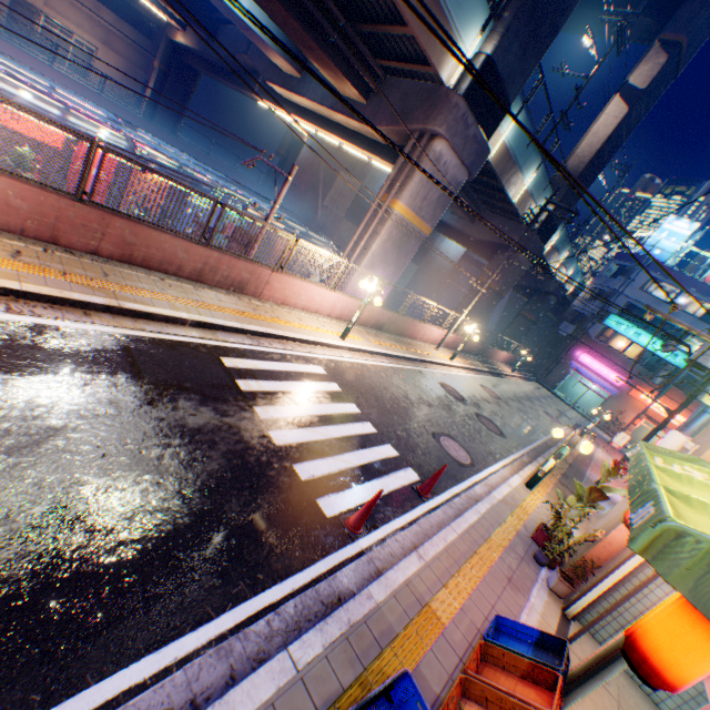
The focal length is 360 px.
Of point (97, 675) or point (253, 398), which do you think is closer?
point (97, 675)

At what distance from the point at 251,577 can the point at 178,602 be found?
0.82 meters

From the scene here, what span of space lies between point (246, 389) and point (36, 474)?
3.63 m

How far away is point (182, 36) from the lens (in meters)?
27.3

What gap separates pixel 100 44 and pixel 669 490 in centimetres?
5365

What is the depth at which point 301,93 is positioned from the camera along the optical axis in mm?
18219

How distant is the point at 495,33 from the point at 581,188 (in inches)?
501

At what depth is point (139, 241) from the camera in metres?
8.02

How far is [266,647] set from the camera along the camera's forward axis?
3564mm

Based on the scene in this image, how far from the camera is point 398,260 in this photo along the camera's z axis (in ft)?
55.7

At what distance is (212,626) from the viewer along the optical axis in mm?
3473

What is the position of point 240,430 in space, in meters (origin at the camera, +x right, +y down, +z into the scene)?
(-1.94, 1.29, 6.01)

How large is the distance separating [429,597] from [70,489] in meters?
4.71

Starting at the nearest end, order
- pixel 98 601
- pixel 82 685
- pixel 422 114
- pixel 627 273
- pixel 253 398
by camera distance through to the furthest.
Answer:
1. pixel 82 685
2. pixel 98 601
3. pixel 253 398
4. pixel 422 114
5. pixel 627 273

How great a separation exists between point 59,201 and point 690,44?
110ft

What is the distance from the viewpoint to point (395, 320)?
16953mm

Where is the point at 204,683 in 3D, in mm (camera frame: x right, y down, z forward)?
(-1303, 2850, 3076)

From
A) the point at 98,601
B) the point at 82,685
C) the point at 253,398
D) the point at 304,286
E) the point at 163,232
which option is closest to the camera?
the point at 82,685

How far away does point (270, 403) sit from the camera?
718 cm

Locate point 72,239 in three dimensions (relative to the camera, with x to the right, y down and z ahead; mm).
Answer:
(-5750, -2361, 7230)

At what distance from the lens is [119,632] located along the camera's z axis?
10.0 ft

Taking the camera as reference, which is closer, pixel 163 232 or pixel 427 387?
pixel 163 232

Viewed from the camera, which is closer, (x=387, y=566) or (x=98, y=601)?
(x=98, y=601)
